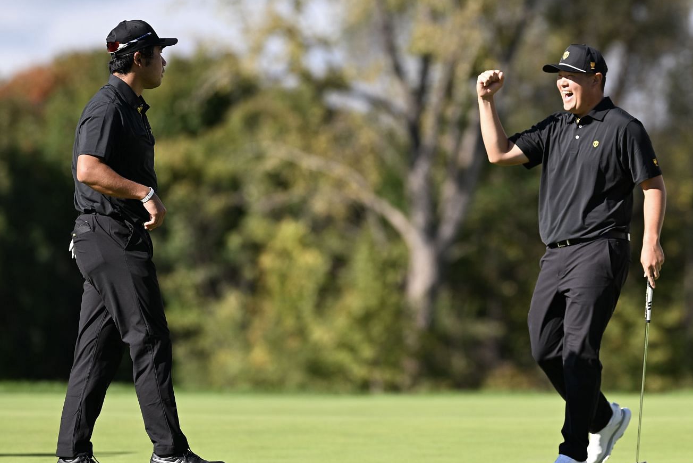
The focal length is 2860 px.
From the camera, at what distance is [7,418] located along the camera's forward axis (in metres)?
21.7

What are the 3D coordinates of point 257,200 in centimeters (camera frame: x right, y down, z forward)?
(-214, -73, 6889)

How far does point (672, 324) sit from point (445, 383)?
16.5m

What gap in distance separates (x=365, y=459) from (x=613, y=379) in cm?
5960

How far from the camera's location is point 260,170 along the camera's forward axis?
67.0m

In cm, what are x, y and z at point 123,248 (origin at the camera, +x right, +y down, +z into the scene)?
(-102, 8, 1308)

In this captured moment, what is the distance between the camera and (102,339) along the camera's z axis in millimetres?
13451

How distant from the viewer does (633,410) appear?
24657mm

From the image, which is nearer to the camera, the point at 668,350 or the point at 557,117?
the point at 557,117

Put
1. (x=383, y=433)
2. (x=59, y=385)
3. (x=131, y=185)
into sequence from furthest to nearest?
(x=59, y=385)
(x=383, y=433)
(x=131, y=185)

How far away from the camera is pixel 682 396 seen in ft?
101

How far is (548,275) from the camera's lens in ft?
46.3

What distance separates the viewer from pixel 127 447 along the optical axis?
17257 mm

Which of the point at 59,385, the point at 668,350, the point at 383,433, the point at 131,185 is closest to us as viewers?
the point at 131,185

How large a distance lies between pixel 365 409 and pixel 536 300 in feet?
38.5

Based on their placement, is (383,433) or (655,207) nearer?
(655,207)

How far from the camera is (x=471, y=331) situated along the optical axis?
75759 millimetres

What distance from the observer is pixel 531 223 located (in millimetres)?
79969

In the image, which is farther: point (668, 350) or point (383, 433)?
point (668, 350)

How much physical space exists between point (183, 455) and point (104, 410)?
11.5 m

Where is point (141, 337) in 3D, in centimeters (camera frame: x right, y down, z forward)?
(-93, 48, 1304)

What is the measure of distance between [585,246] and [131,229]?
90.3 inches

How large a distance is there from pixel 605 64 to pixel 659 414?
9.84 metres
